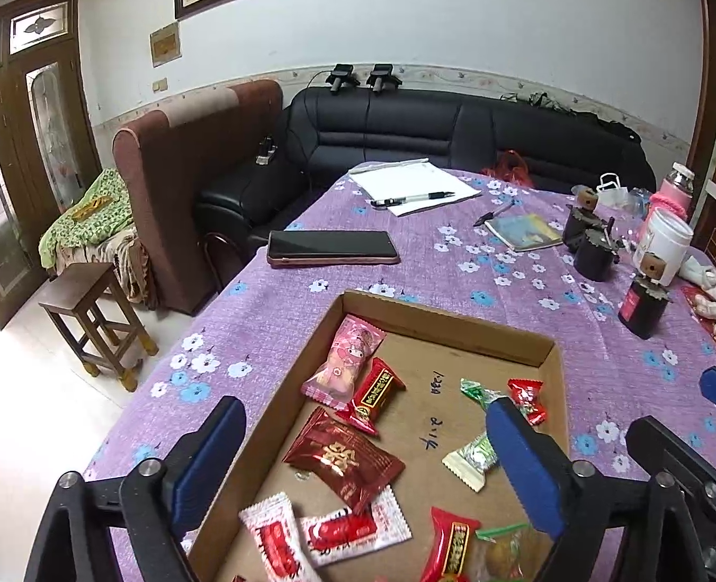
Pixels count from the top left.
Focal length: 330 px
The depth of the spot at (352, 484) is eighteen centimetres.
Measured from the camera, the spot at (204, 338) sits behind the spot at (589, 410) by seven centimetres.
Comparing the spot at (365, 524) with the spot at (336, 51), the nearer to the camera is the spot at (365, 524).
From the viewpoint of this photo, the spot at (263, 277) is thirty-six centimetres away.
The real-world distance between the spot at (263, 277) and the spot at (204, 338) is approximately ten centimetres.
